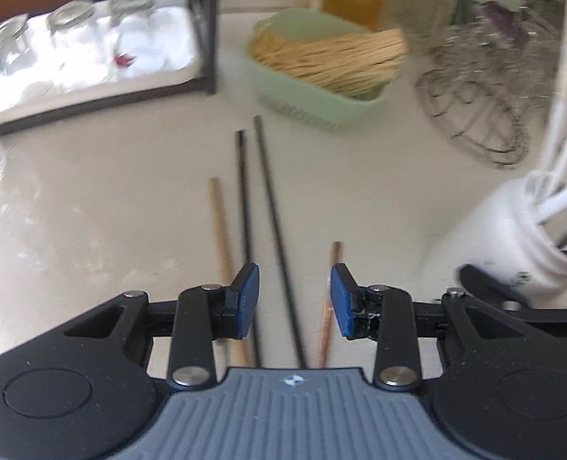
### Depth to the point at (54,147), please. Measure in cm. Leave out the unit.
28.0

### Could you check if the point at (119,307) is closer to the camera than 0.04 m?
No.

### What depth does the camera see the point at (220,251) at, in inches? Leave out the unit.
10.3

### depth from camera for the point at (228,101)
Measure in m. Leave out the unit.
0.336

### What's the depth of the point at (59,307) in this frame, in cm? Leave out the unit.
22.0

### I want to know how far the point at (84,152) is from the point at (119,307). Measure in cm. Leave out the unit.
25.6

